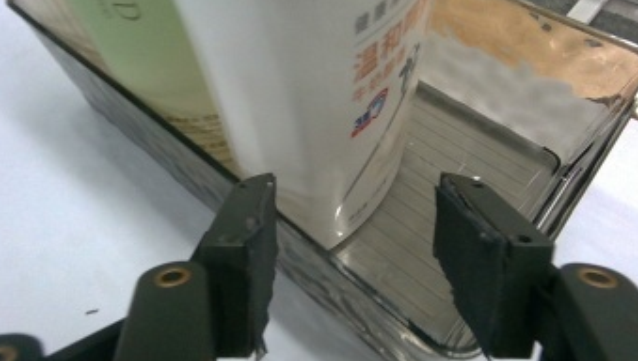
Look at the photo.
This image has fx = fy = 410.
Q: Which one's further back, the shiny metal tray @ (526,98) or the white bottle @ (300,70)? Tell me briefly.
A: The shiny metal tray is further away.
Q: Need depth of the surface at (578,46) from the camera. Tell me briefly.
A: Roughly 183 mm.
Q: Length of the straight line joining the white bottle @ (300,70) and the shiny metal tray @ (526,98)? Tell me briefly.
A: Somewhere around 166 mm.
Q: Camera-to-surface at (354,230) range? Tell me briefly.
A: Roughly 204 mm.
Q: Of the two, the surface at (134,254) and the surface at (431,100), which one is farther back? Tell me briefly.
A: The surface at (431,100) is the more distant one.
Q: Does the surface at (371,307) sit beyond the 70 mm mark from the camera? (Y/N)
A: Y
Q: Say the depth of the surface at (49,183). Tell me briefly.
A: The depth is 235 mm.
